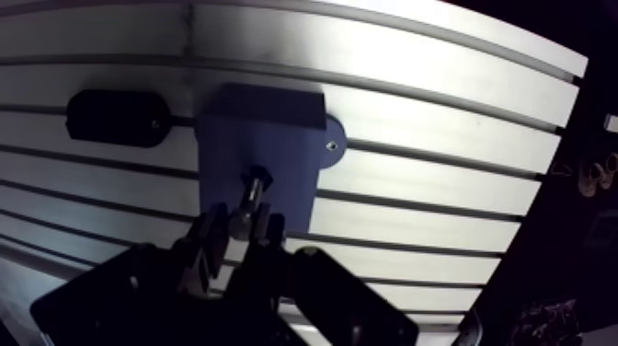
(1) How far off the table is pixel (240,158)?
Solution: ~7.0 cm
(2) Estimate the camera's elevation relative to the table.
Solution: ~25.2 cm
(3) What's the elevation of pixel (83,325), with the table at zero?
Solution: ~20.1 cm
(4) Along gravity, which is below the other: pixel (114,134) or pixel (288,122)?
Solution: pixel (114,134)
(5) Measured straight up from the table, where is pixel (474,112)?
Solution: ~0.0 cm
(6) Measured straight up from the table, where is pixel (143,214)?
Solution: ~0.0 cm
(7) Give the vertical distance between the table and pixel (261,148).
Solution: ~6.9 cm
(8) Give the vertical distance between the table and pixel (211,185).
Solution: ~7.0 cm
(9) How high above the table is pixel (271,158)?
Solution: ~7.0 cm
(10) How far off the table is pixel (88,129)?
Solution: ~1.7 cm
